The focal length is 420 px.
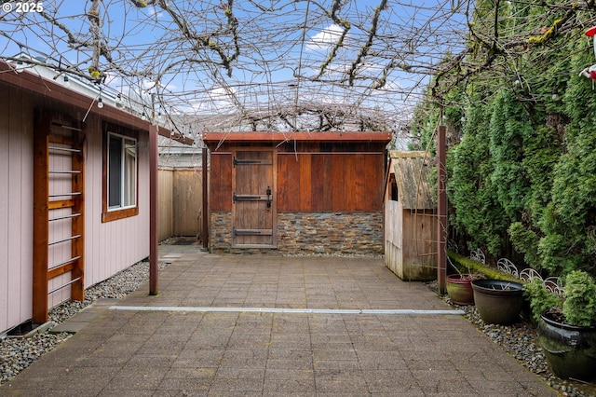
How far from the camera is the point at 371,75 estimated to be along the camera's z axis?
5328 millimetres

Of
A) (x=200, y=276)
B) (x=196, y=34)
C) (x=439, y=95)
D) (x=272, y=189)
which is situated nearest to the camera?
(x=196, y=34)

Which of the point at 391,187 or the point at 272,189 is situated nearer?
the point at 391,187

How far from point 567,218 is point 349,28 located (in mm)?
2608

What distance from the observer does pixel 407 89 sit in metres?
5.09

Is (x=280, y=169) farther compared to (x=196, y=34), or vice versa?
(x=280, y=169)

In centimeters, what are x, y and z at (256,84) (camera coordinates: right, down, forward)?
(-52, -142, 527)

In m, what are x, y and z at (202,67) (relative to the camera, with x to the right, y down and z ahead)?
(-1.03, -1.41, 4.54)

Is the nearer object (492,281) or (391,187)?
(492,281)

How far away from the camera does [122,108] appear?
566cm

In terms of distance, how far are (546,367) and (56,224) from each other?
192 inches

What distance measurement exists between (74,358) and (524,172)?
4.51 metres

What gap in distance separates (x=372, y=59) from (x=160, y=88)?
2570mm

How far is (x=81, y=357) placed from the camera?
3.38 meters

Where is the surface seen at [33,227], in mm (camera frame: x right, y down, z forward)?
(-2534, 282, 4051)

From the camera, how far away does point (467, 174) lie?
18.2 ft

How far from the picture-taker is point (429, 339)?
385cm

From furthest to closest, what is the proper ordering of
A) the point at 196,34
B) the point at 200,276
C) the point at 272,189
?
the point at 272,189 > the point at 200,276 > the point at 196,34

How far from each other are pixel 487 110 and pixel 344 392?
3.76m

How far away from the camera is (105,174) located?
19.2 ft

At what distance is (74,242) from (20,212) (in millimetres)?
1177

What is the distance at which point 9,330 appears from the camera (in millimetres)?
3785

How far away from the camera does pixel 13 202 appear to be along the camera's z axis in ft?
12.4
